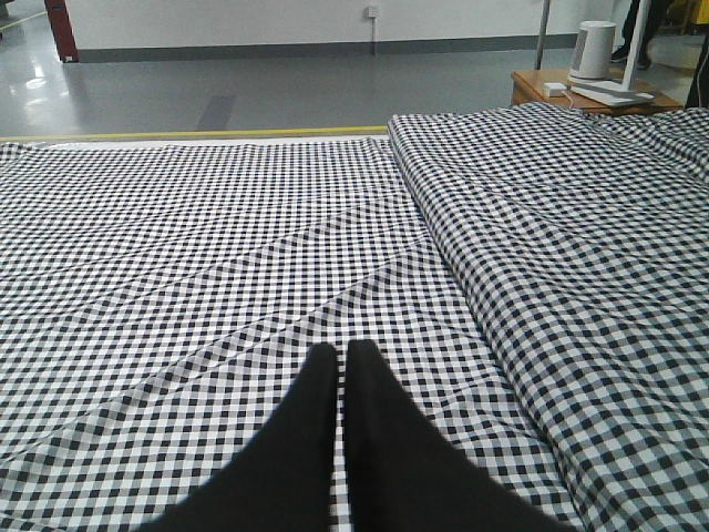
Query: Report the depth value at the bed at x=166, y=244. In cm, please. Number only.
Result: 103.4
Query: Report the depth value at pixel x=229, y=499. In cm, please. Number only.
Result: 6.4
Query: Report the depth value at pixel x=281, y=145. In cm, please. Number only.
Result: 146.2
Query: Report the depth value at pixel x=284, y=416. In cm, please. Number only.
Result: 8.7
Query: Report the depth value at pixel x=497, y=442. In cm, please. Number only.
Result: 62.0
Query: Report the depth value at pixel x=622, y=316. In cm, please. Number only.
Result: 67.0
